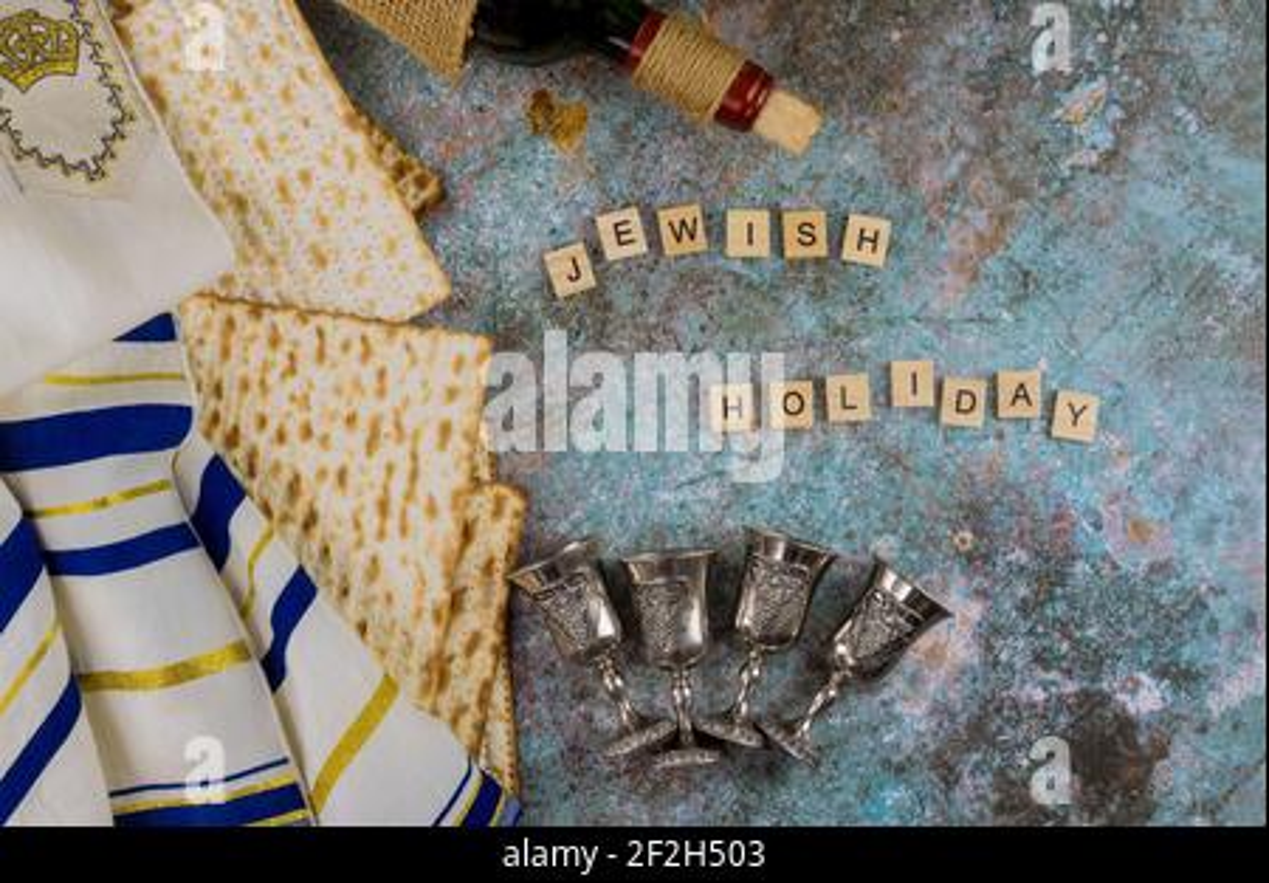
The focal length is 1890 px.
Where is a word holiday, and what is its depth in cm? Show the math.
Location: (906, 396)
Edges: (712, 402), (1098, 402)
Span in the image = 1098 - 712 = 386 px
Real span: about 16.6 cm
Distance from the camera = focal length * real span / span in the image = 1890 * 16.6 / 386 = 81.3 cm
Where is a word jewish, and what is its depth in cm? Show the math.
Location: (737, 241)
Edges: (545, 255), (889, 229)
Span in the image = sqrt((889 - 545)^2 + (255 - 229)^2) = 345 px
Real span: about 14.7 cm
Distance from the camera = focal length * real span / span in the image = 1890 * 14.7 / 345 = 80.5 cm
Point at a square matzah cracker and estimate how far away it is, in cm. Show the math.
Location: (351, 455)
Edges: (269, 308), (444, 650)
Span in the image = sqrt((444 - 269)^2 + (650 - 308)^2) = 384 px
Real span: about 16.5 cm
Distance from the camera = focal length * real span / span in the image = 1890 * 16.5 / 384 = 81.2 cm
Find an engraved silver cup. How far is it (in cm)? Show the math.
Location: (590, 633)
Edges: (551, 557), (644, 748)
Span in the image = sqrt((644 - 551)^2 + (748 - 557)^2) = 212 px
Real span: about 8.9 cm
Distance from the camera = focal length * real span / span in the image = 1890 * 8.9 / 212 = 79.3 cm
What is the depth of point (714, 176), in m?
0.807
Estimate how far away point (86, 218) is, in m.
0.737
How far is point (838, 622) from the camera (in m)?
0.818
